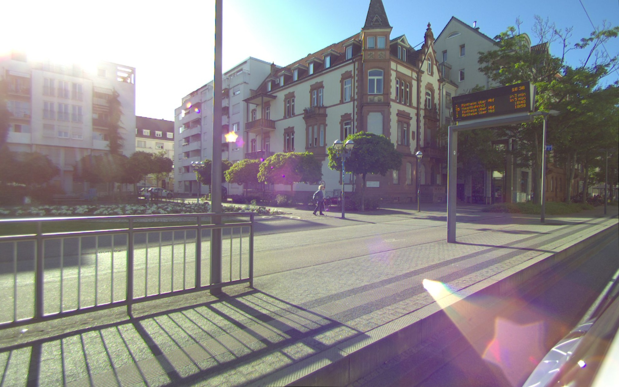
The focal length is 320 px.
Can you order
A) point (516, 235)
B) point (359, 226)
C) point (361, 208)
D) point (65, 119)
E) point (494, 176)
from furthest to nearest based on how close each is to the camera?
point (65, 119), point (494, 176), point (361, 208), point (359, 226), point (516, 235)

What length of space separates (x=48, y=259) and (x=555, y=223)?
52.0 ft

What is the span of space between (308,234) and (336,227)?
2.63 meters

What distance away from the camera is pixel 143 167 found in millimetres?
28358

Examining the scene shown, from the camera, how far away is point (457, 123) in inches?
306

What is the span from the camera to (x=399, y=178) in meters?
31.4

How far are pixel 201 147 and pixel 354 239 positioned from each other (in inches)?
2147

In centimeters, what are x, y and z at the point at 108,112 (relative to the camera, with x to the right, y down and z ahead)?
(-2848, -1080, 4633)

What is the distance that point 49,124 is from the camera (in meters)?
40.2

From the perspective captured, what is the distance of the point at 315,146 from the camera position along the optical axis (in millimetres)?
33962

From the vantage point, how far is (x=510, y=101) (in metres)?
6.90

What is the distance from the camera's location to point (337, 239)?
28.4 feet

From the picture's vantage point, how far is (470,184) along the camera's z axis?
34021 millimetres

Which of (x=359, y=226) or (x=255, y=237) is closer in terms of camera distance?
(x=255, y=237)

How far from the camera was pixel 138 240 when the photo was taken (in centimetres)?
910

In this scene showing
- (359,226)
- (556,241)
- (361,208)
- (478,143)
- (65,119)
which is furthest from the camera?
(65,119)

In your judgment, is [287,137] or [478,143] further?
[287,137]

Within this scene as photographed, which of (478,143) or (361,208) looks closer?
(361,208)

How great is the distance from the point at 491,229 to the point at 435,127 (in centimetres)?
2750

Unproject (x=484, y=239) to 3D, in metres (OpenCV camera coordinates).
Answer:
(4.43, 1.19, 7.92)

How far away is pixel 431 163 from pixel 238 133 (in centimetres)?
2775

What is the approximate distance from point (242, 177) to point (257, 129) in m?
11.2

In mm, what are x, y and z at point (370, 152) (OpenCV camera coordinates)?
(4115, -2240, 20092)
